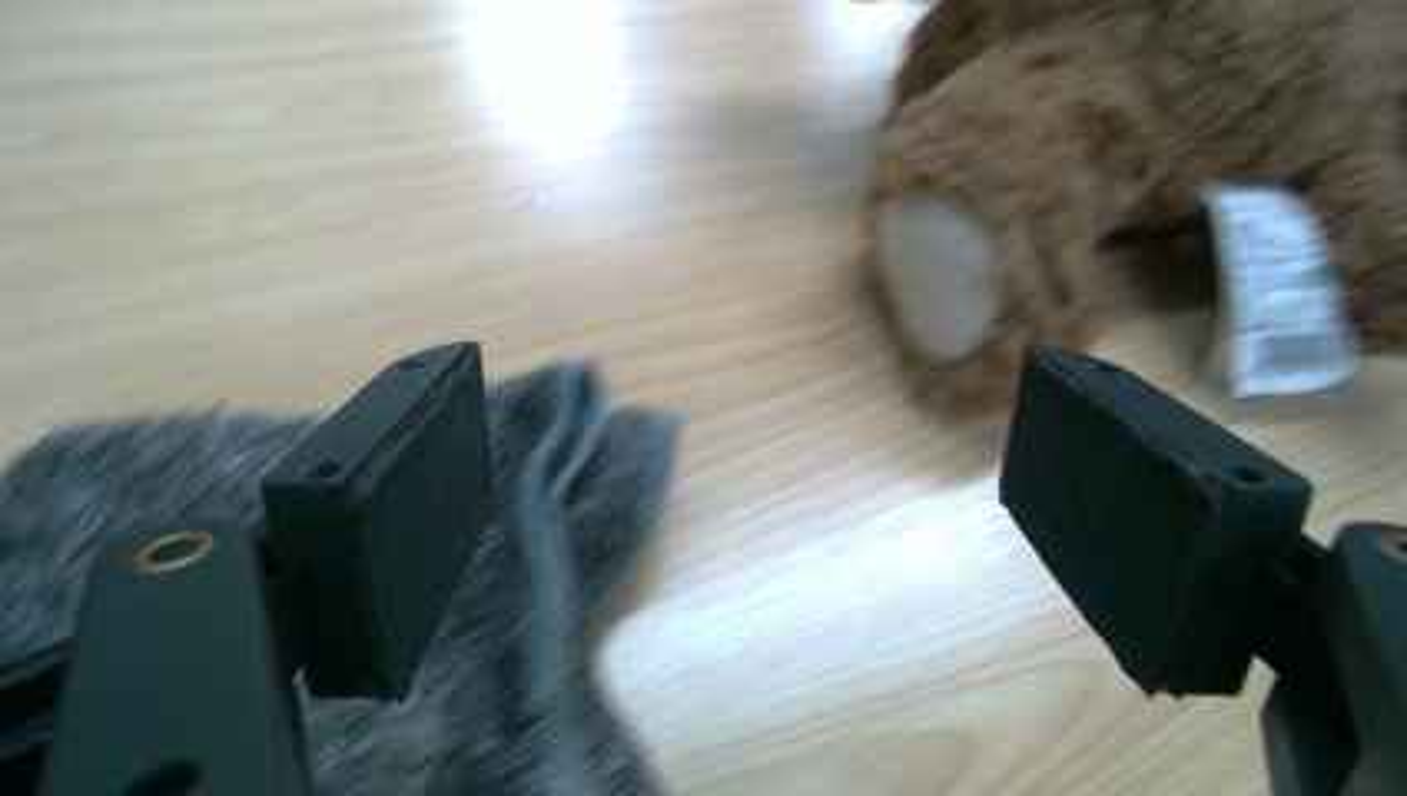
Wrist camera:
Input: Is the tag small enough across to fit a 1 cm opening?
Output: No.
Input: Before I go further, how long is the tag?
Output: 6.4 cm.
Input: How far do you reckon the tag @ (1279, 290) is from the grey fuzzy cloth @ (565, 499)?
Output: 21.5 cm.
Input: Next: the tag or the grey fuzzy cloth, which is closer to the camera?
Output: The grey fuzzy cloth.
